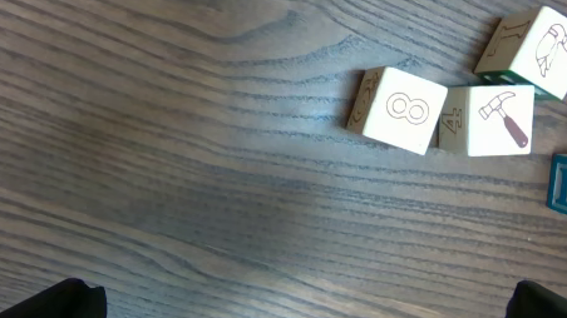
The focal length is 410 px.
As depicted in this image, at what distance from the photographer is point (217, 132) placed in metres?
0.19

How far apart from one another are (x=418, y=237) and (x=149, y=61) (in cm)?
15.7

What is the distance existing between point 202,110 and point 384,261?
0.12 meters

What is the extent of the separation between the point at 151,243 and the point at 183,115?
2.49 inches

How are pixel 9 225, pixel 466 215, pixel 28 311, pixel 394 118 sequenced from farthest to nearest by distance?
1. pixel 466 215
2. pixel 9 225
3. pixel 394 118
4. pixel 28 311

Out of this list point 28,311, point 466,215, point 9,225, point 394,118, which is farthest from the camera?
point 466,215

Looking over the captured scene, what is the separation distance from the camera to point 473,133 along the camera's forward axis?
0.17 m

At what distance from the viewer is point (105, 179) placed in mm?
189

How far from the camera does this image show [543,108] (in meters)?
0.21

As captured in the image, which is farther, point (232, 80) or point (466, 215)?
point (466, 215)

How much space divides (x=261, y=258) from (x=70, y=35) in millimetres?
134

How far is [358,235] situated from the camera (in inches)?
8.09

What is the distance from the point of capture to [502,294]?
219 mm

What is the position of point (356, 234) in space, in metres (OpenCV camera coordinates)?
(0.037, 0.038, 0.205)

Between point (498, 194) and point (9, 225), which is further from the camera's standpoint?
point (498, 194)

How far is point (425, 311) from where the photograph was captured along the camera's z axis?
21.5 centimetres

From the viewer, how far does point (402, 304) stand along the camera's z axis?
0.21 metres

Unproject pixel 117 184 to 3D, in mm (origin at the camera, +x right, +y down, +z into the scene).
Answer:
(-77, 12, 190)

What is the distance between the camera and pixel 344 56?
7.55 inches

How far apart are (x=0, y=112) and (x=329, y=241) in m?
0.16

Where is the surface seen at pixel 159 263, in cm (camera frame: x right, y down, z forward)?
(-6.0, 5.1, 19.7)

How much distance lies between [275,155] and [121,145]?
0.07 m

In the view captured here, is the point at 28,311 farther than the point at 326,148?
No
